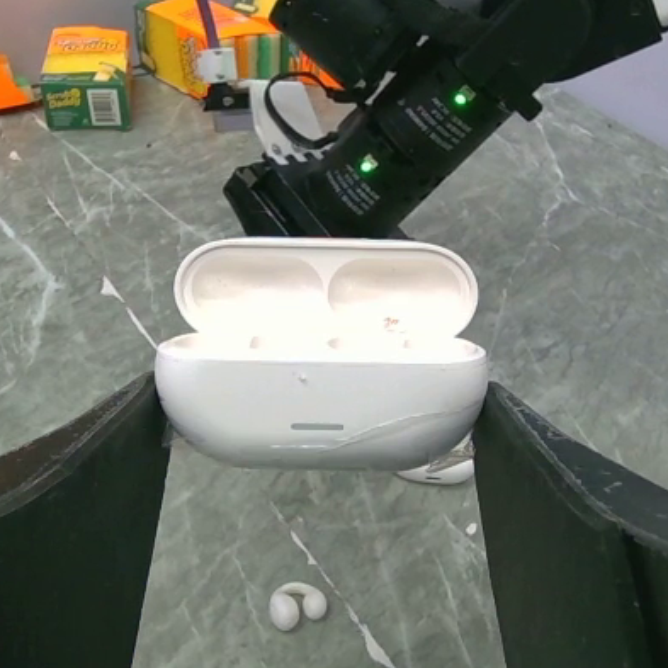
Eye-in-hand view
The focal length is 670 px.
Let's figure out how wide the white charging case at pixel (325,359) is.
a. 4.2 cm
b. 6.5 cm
b
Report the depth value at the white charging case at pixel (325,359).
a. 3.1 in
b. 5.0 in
b
